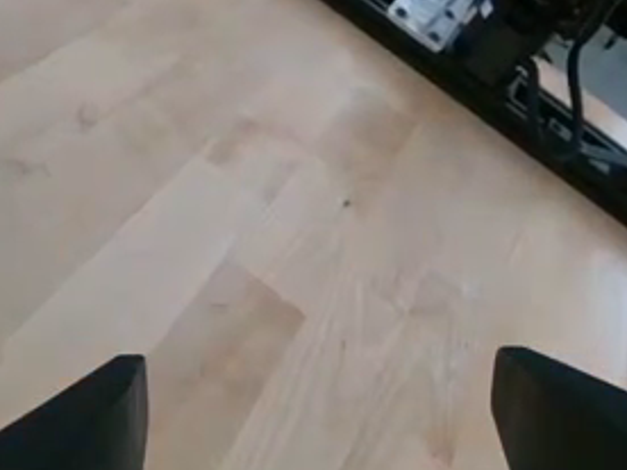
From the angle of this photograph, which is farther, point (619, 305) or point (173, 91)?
point (619, 305)

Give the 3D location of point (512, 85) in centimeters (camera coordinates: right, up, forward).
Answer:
(15.0, 11.4, 57.7)

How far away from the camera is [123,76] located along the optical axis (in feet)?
1.308

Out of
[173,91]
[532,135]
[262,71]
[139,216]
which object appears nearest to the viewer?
[139,216]

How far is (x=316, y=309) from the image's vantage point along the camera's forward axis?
0.361m

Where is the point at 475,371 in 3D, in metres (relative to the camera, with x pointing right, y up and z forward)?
(0.083, -0.071, 0.391)

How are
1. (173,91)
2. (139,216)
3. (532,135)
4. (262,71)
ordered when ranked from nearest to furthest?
(139,216)
(173,91)
(262,71)
(532,135)

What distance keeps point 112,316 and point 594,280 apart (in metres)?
0.339

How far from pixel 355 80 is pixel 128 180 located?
0.219 m

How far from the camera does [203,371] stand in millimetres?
305

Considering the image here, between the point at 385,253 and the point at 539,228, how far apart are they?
150 millimetres

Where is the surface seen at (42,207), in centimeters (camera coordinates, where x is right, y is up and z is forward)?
(-12.0, 1.2, 31.5)

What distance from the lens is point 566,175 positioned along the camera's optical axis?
572mm

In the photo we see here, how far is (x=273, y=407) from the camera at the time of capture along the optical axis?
0.312m

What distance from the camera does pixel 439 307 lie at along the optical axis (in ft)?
1.341

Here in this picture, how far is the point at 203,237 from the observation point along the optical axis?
35.3 centimetres

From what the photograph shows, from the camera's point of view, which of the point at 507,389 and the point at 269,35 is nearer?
the point at 507,389

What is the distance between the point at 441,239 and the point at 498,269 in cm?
4.2

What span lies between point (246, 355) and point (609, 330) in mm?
265

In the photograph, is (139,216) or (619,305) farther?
(619,305)

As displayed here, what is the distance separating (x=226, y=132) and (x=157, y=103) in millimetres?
41

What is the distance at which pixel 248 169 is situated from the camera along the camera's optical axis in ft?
1.314

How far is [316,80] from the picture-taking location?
1.614 feet
